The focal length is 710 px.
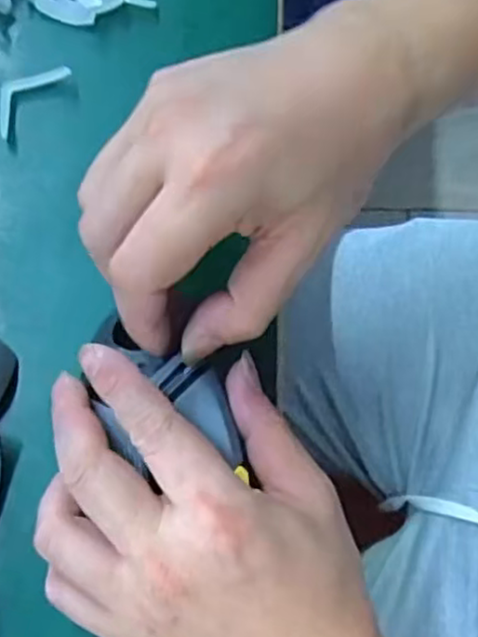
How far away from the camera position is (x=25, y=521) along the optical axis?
30.1 cm

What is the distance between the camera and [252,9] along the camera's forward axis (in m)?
0.387

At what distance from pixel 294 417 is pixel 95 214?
0.754ft

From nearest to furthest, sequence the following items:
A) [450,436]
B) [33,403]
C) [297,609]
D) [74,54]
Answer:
[297,609] → [33,403] → [74,54] → [450,436]

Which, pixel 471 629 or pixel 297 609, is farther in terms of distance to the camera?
pixel 471 629

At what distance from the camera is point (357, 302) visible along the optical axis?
1.425 feet

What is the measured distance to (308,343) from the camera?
0.425 m

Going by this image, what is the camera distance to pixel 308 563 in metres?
0.247

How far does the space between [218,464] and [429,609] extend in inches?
8.37

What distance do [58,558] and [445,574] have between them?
24.0cm

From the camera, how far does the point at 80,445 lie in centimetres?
25.9

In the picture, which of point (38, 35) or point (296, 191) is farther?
point (38, 35)

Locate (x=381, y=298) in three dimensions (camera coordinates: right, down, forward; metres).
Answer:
(0.086, -0.010, 0.439)

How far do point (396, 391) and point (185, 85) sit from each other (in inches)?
9.59

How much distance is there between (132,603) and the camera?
0.805ft

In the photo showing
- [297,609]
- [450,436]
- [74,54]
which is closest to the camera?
[297,609]

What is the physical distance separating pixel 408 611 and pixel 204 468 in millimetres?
214

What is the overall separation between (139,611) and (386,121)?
0.646ft

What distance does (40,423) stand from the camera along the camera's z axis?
0.315m

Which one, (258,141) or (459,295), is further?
(459,295)

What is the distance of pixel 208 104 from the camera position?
24.5 centimetres

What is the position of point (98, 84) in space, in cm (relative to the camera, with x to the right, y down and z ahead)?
(-7.3, -12.0, 37.7)

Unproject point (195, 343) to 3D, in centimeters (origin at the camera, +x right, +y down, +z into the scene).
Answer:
(-1.7, 1.0, 27.7)
